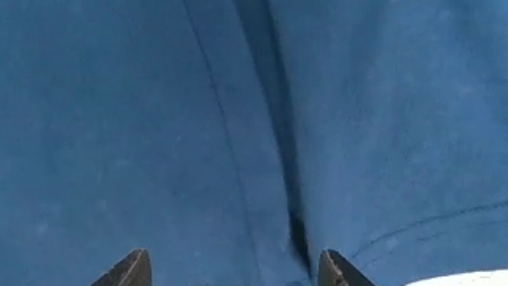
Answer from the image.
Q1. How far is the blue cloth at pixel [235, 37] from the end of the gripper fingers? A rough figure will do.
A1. 7 centimeters

